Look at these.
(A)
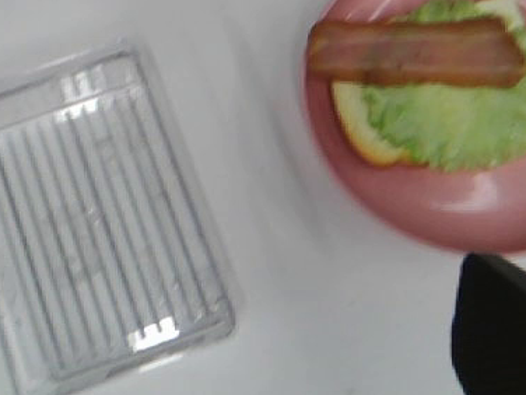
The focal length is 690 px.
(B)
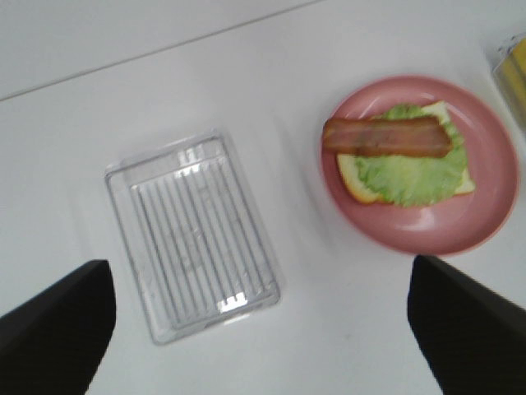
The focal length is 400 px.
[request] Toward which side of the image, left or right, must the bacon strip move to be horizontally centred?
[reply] left
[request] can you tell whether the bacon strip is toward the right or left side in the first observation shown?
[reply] right
